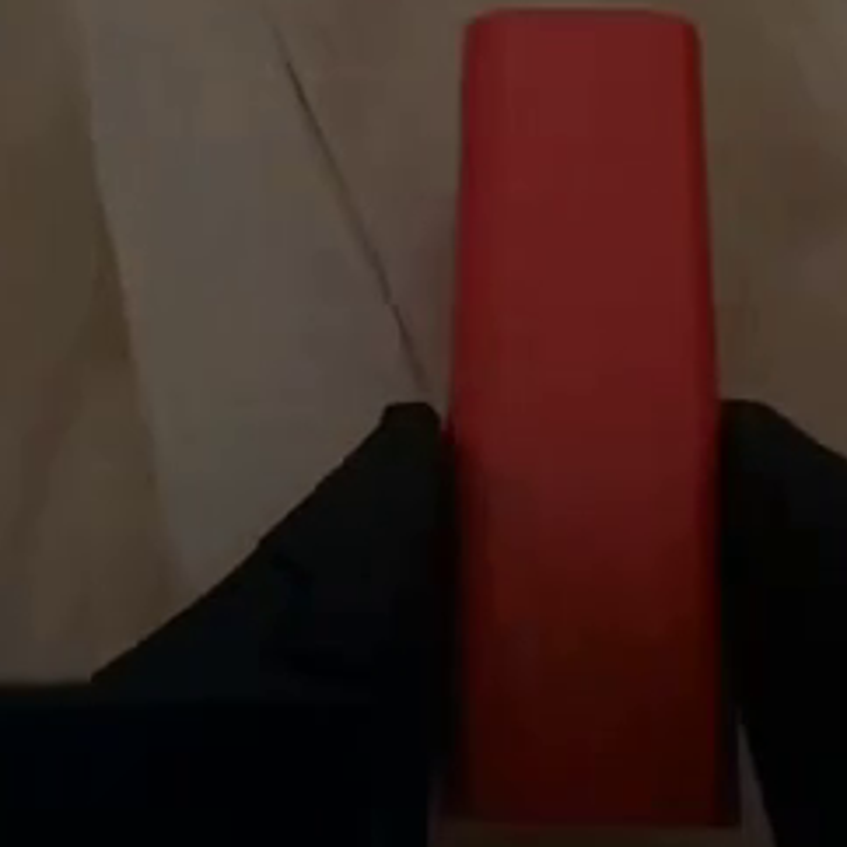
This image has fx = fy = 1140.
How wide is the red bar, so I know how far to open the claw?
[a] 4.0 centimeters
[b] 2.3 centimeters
[b] 2.3 centimeters

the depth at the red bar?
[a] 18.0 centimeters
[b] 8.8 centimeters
[b] 8.8 centimeters

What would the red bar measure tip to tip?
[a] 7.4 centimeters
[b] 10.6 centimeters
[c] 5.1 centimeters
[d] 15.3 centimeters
[a] 7.4 centimeters

